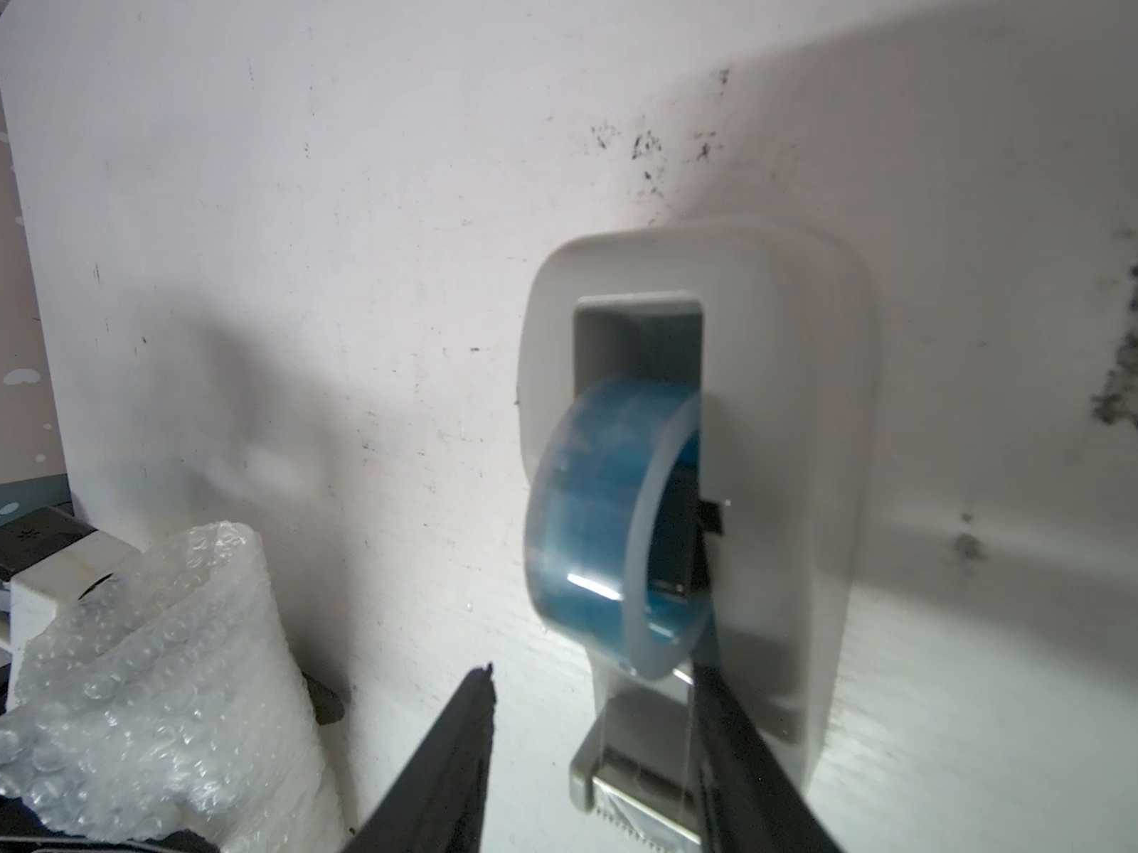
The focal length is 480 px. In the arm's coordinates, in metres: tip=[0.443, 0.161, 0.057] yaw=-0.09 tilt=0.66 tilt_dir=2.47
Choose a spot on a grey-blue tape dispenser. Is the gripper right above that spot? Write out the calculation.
Grey-blue tape dispenser: at (748, 457)
Going straight down, the gripper lands at: (682, 601)
Offset right in the image ≈ 0.030 m
Offset up in the image ≈ 0.050 m
Image right, in the arm's axes = (cos(yaw), sin(yaw)) = (cos(-0.09), sin(-0.09)) = (0.996, -0.090)
Image up, in the arm's axes = (-sin(yaw), cos(yaw)) = (0.090, 0.996)
Move = offset right × image right + offset up × image up = 0.030 × (0.996, -0.090) + 0.050 × (0.090, 0.996) = (0.034, 0.047) m
Target = tip + move = (0.443, 0.161) + (0.034, 0.047) = (0.477, 0.208) m
Distance to move = √(0.034² + 0.047²) = 0.058 m
Lined up (within 0.02 m)? 0.058 ≥ 0.02, so no
